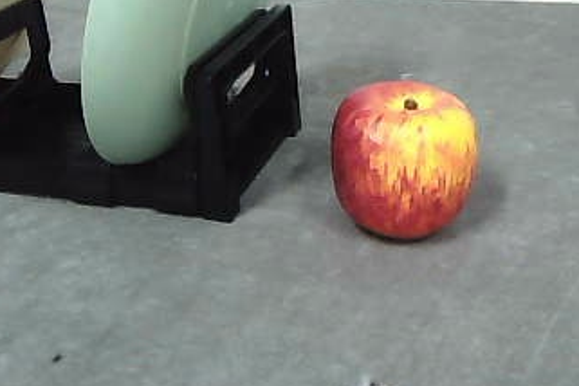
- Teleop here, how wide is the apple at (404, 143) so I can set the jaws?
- 6.7 cm
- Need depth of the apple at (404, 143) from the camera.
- 35.8 cm
